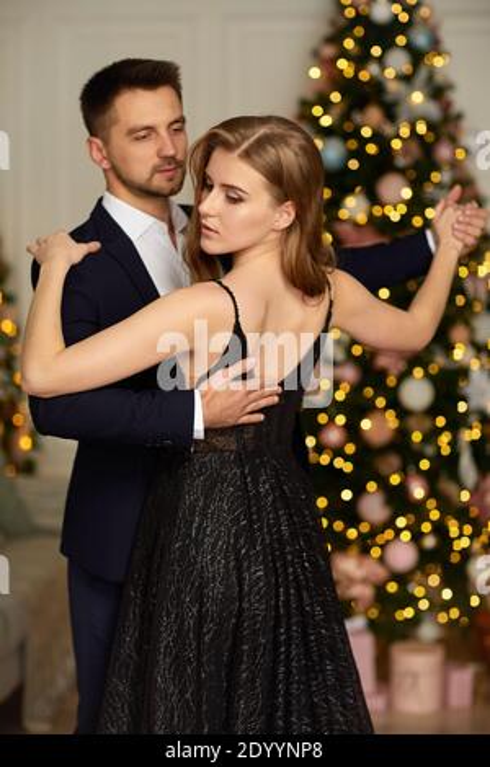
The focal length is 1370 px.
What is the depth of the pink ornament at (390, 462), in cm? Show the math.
Endpoints: (374, 464), (402, 464)
Physical span ≈ 10.3 cm
Span in pixels = 402 − 374 = 28 px
Depth = focal length × physical span / span in pixels = 1370 × 10.3 / 28 = 504.0 cm
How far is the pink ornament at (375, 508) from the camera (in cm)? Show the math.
Endpoints: (376, 491), (376, 525)
Physical span ≈ 12.6 cm
Span in pixels = 525 − 491 = 34 px
Depth = focal length × physical span / span in pixels = 1370 × 12.6 / 34 = 507.7 cm
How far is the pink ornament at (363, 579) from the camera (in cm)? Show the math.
Endpoints: (359, 554), (359, 612)
Physical span ≈ 21.4 cm
Span in pixels = 612 − 554 = 58 px
Depth = focal length × physical span / span in pixels = 1370 × 21.4 / 58 = 505.5 cm
